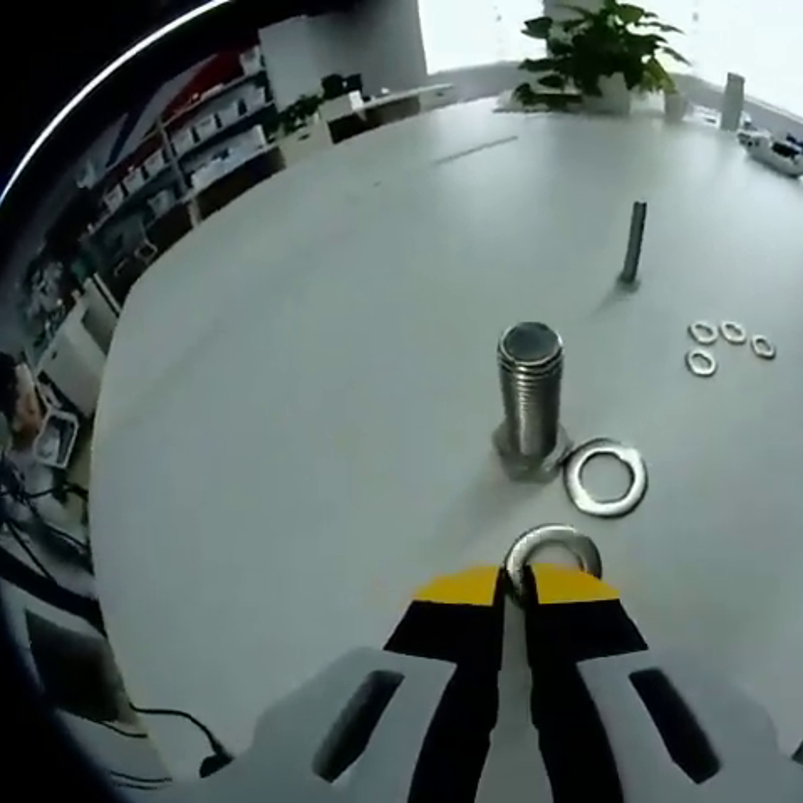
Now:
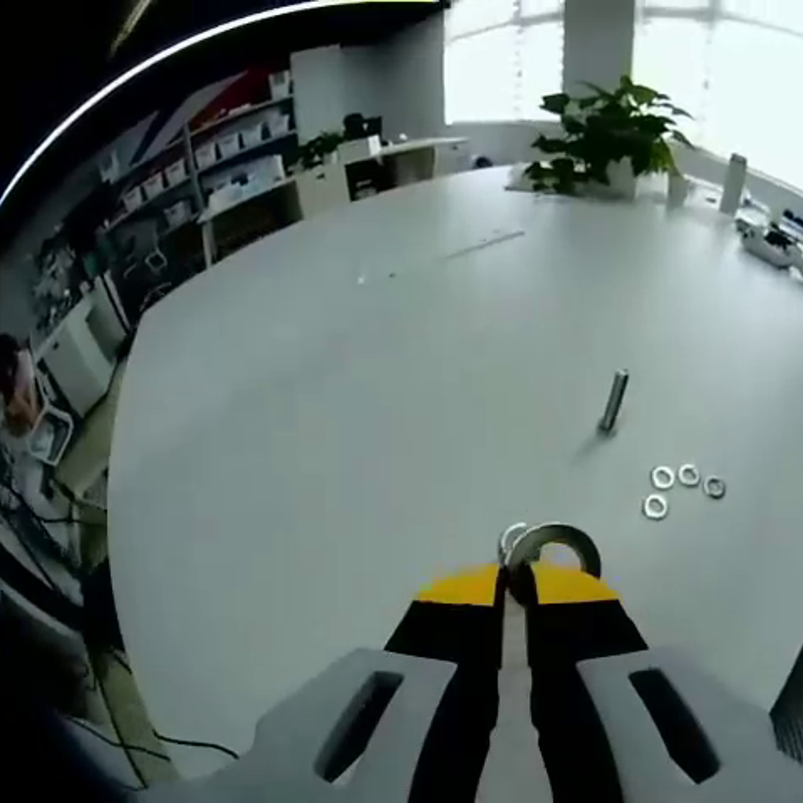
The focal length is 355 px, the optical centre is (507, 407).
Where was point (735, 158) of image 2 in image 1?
[731, 77]
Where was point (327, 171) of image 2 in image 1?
[310, 131]
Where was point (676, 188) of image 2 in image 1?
[673, 105]
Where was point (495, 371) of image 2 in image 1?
[493, 240]
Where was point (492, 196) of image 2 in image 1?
[480, 118]
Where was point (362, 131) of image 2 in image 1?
[342, 89]
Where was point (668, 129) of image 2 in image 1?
[658, 46]
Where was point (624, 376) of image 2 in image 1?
[642, 205]
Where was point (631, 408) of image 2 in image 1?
[653, 263]
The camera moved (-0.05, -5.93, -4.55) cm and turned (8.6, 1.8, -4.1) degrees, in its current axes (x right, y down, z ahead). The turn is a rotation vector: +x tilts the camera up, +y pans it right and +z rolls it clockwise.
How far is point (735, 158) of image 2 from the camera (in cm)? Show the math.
In image 1: (731, 77)
Lens distortion: too large to triangulate
Depth by eye ~ 73.8 cm
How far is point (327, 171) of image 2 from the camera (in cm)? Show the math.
In image 1: (310, 131)
Lens distortion: too large to triangulate
Depth by eye ~ 196.6 cm
